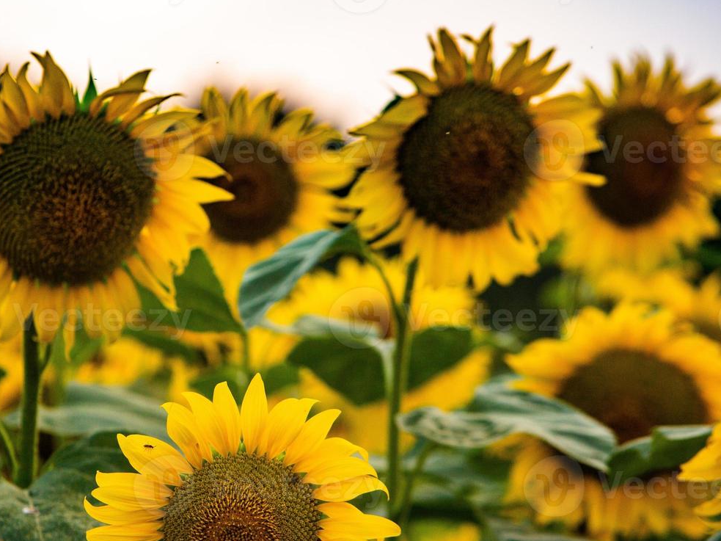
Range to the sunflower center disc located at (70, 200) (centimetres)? 86.0 cm
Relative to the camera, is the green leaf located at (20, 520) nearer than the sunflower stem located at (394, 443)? Yes
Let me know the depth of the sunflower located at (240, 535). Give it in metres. 0.719 m
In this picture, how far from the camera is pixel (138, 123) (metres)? 0.857 m
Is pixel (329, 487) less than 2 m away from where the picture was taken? Yes
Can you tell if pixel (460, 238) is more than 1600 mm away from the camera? No
